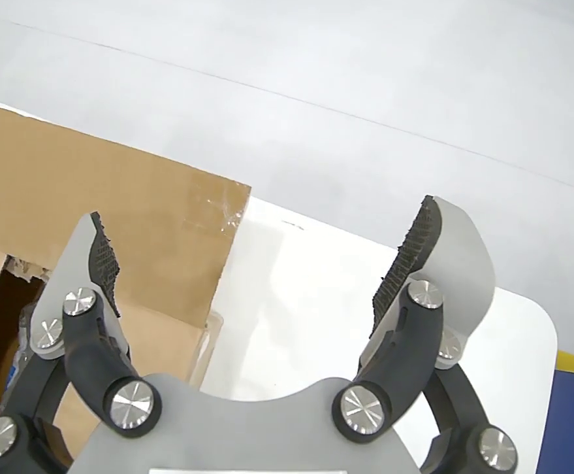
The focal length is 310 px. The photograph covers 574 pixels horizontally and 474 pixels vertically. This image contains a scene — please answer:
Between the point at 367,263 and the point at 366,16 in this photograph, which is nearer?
the point at 367,263

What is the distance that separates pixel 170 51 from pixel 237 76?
1.063 feet

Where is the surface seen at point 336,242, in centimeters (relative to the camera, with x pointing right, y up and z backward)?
(6.3, -0.9, -43.9)

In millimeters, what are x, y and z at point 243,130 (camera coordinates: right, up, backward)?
(-176, 400, -1156)

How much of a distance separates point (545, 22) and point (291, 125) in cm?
141.8

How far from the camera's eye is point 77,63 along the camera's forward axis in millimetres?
1183

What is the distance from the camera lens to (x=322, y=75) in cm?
124.0

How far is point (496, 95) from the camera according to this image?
1280 mm

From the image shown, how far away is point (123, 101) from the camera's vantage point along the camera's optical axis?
1.159 metres

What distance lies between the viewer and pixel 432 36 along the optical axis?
132.3cm

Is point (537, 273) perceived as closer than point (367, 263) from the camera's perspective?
No

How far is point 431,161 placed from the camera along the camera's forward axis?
1182 millimetres

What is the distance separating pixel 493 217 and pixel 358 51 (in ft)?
2.789

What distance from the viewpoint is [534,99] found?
4.237ft

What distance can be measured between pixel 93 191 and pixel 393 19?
5.136ft

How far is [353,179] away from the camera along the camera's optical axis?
1145 millimetres

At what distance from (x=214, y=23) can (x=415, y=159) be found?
1.040 m

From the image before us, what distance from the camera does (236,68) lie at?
1.219m

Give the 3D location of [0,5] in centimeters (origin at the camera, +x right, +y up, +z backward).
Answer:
(-141.2, 112.1, -123.0)

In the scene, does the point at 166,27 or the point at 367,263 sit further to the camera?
the point at 166,27

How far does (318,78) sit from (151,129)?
70.5cm
